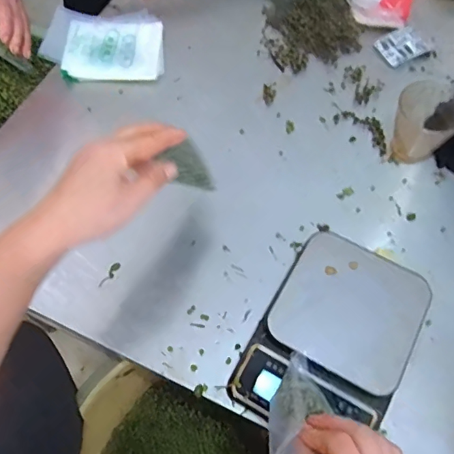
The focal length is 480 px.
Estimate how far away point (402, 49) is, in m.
0.75
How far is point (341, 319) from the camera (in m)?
0.49
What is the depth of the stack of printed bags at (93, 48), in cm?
74.4
